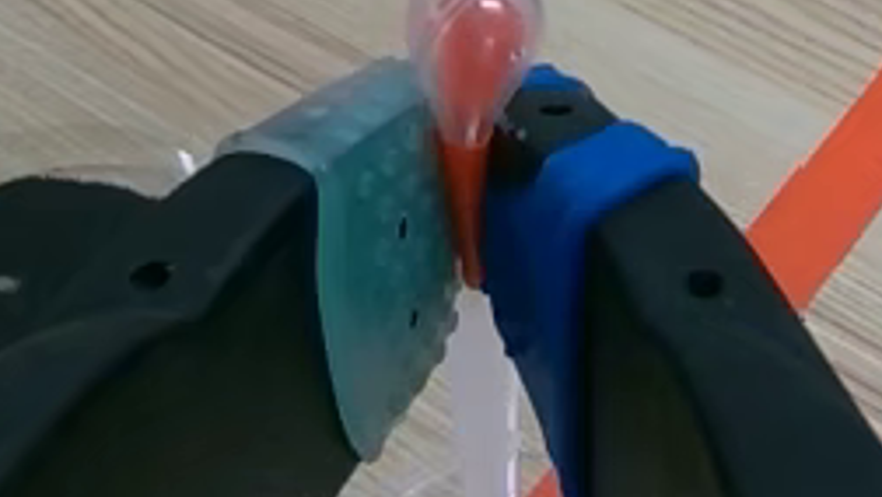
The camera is 0.245 meters above the tabletop.
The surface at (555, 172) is 0.167 meters above the tabletop.
